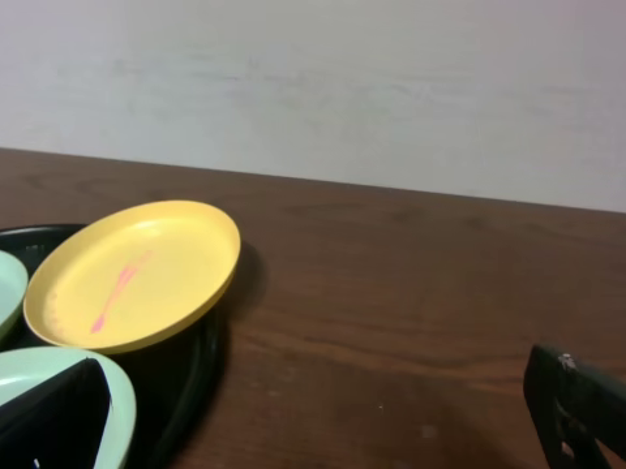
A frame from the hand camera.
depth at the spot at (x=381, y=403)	29.8 cm
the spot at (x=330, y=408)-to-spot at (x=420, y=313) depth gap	9.5 cm
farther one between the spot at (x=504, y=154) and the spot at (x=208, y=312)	The spot at (x=504, y=154)
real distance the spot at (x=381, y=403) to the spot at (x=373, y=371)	2.9 cm
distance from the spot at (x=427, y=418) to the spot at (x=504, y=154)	41.1 cm
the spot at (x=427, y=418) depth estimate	28.9 cm
